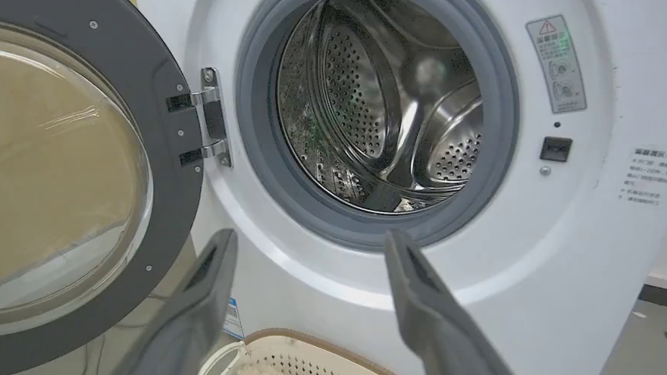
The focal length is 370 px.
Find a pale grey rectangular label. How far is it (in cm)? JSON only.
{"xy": [555, 64], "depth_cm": 30.9}
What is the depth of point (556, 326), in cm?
39.7
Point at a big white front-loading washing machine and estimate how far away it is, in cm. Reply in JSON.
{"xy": [578, 253], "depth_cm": 35.2}
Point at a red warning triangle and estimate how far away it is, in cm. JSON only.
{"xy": [547, 26], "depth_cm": 30.0}
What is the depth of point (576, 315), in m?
0.381
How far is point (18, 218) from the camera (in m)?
0.364
